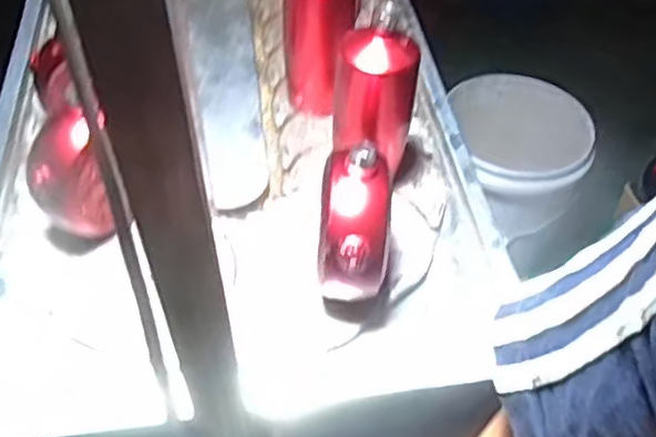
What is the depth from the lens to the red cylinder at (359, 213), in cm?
63.4
